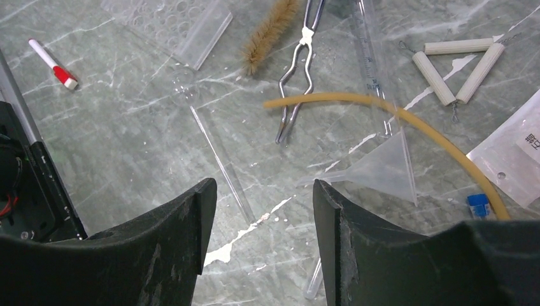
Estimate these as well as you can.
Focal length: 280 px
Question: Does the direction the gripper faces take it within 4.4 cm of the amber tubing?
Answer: No.

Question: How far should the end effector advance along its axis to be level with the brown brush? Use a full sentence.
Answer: The fingertips would draw even with the brown brush after a forward move of 19.9 cm.

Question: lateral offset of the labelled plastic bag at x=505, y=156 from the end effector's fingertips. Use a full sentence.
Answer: The TCP must translate sideways to align with the labelled plastic bag at x=505, y=156, by 19.7 cm right.

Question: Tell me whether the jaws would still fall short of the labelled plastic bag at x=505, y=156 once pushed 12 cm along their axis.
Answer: No.

